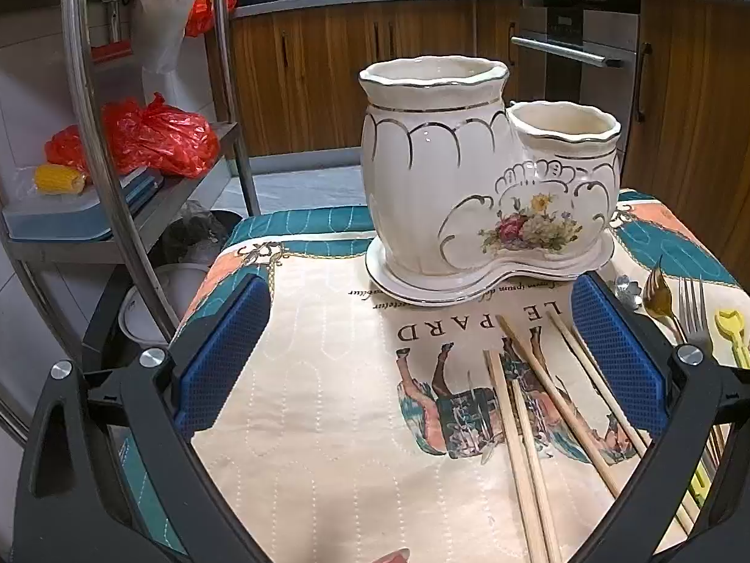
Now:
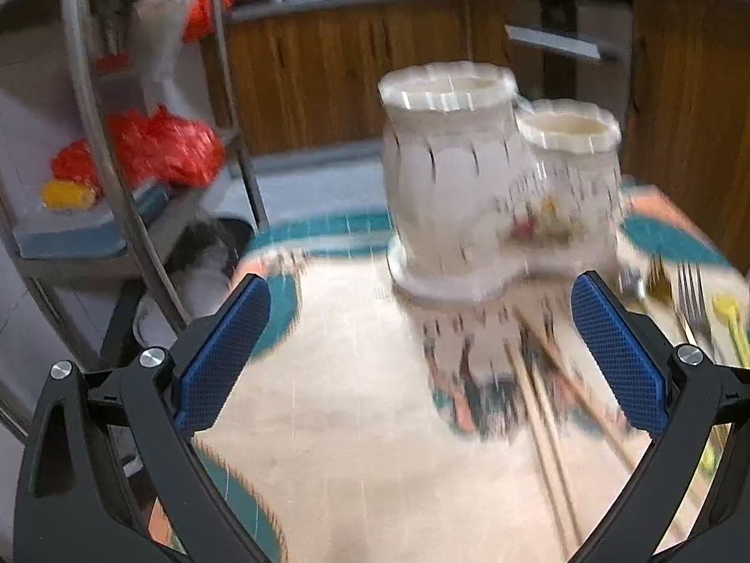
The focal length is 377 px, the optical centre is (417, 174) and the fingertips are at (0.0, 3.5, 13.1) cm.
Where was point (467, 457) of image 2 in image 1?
[435, 474]
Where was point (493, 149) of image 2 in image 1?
[478, 138]
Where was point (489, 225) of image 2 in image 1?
[472, 221]
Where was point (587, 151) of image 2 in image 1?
[582, 143]
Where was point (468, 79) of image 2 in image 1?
[456, 62]
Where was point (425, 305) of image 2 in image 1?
[403, 306]
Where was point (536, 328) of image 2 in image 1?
[521, 338]
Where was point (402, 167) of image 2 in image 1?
[380, 153]
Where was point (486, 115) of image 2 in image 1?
[471, 98]
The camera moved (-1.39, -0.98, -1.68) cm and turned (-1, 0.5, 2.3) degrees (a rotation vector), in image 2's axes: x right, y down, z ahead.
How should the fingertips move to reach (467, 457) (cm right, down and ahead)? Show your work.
Same point in image 1: (435, 474)
Lens distortion: too large to triangulate
Depth by eye ≈ 15.3 cm
Right of the camera ≈ 2.6 cm
Down from the camera ≈ 14.6 cm
From the fingertips = (right, down, depth) - fingertips = (2.6, 14.6, 15.3) - (0.0, 3.5, 13.1) = (2.6, 11.1, 2.2) cm
Between the fingers? no
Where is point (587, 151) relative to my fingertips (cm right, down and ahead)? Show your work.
Same point in image 1: (582, 143)
Lens distortion: small
With the camera's turn undone = (582, 143) rotated by (1, -0.5, -2.3) degrees = (577, 130)
Shift in y = 130 - 151 = -21 px
Pixels from centre = 130 - 174 = -44 px
Depth = (focal length * move down - pixels from centre * move ahead) / shift = (377 * (-0.98) - (-44) * (-1.68)) / (-21) = (-369.46 - 73.92) / (-21) = -443.38 / (-21) = 21.1 cm
Right of the camera ≈ 10.3 cm
Down from the camera ≈ -1.4 cm
From the fingertips = (right, down, depth) - fingertips = (10.3, -1.4, 21.1) - (0.0, 3.5, 13.1) = (10.3, -4.9, 8.0) cm
Between the fingers? no
